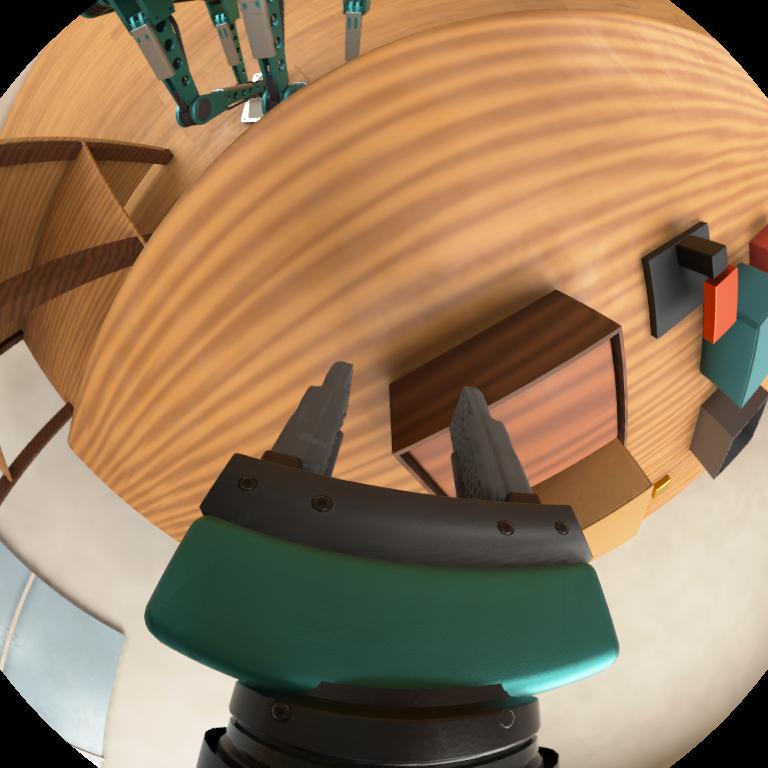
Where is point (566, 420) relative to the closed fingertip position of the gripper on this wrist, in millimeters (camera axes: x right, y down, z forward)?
(113, 17, 14)

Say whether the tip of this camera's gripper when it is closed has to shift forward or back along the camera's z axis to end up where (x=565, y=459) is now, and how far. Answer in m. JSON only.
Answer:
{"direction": "forward", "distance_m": 0.035}

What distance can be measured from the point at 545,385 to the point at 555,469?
0.290ft

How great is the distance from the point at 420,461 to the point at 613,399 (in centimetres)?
14.6

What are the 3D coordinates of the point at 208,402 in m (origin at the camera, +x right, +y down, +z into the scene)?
(-0.172, 0.018, 0.246)

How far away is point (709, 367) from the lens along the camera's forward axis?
8.09 inches

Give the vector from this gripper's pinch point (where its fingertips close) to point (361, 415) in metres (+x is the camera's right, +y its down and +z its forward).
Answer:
(-0.031, 0.021, 0.102)

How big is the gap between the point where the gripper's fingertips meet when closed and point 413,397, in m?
0.051

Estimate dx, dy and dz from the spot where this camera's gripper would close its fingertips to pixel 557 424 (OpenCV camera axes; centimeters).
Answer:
(10.6, 2.0, 1.5)

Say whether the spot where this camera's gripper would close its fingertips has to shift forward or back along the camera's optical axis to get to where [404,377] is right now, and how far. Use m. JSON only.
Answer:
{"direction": "forward", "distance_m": 0.079}

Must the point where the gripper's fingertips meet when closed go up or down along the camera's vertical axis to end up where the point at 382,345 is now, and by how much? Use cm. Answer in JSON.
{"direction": "up", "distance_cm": 3.7}

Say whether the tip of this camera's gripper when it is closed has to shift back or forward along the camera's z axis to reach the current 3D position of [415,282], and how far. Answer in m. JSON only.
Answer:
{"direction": "forward", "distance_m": 0.041}

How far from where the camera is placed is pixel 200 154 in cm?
64.3

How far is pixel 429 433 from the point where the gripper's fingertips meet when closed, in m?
0.029

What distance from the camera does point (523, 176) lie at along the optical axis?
15.0 cm

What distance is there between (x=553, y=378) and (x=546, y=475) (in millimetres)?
94

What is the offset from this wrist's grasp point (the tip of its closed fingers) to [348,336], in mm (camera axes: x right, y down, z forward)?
(-38, -43, 62)

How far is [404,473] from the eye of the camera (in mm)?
297

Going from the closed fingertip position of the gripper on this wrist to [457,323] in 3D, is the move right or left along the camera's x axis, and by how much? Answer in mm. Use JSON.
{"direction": "right", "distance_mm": 45}

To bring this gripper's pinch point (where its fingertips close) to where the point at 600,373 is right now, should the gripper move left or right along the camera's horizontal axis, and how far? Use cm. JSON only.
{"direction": "right", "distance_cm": 12.7}
